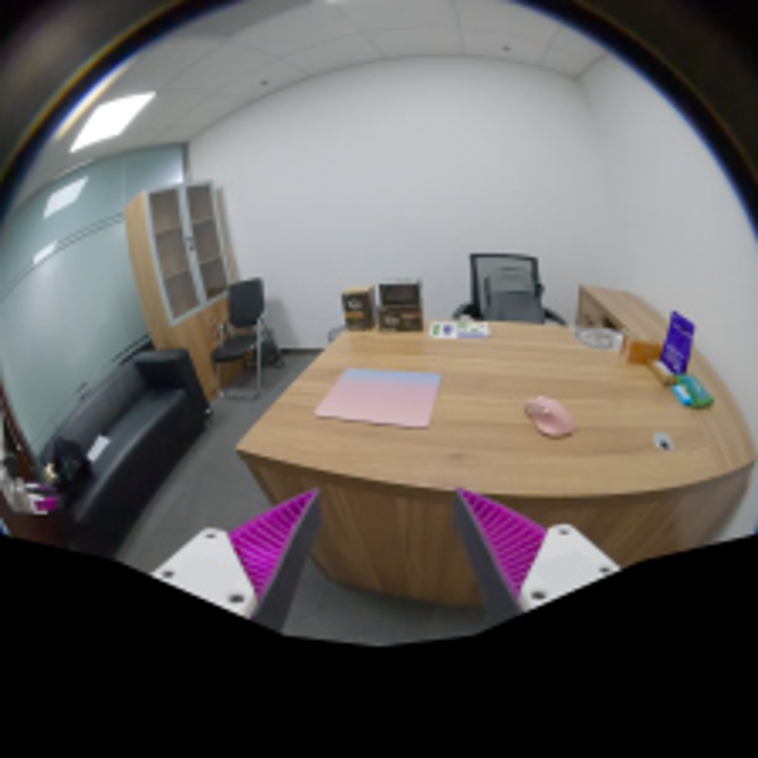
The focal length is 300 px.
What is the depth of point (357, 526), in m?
0.611
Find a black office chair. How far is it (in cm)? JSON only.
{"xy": [505, 289], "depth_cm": 146.0}
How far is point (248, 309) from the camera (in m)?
2.247
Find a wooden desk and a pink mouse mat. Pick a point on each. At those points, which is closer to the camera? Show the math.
Wooden desk: pixel (441, 444), depth ≈ 53.3 cm
Pink mouse mat: pixel (380, 400), depth ≈ 67.7 cm
Comparison: 53.3 < 67.7
Closer to the camera: wooden desk
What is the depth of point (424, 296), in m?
2.158
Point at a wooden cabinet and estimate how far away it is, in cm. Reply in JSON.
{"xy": [187, 255], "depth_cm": 182.4}
